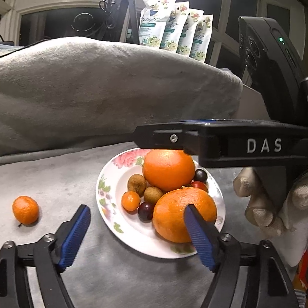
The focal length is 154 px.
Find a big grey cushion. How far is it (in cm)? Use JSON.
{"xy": [80, 95], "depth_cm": 20.3}
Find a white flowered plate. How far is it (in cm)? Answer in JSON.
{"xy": [110, 215], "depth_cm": 16.2}
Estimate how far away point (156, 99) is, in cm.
27.4
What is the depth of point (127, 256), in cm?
15.2
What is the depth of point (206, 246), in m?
0.074
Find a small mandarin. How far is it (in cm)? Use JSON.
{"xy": [131, 200], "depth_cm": 18.5}
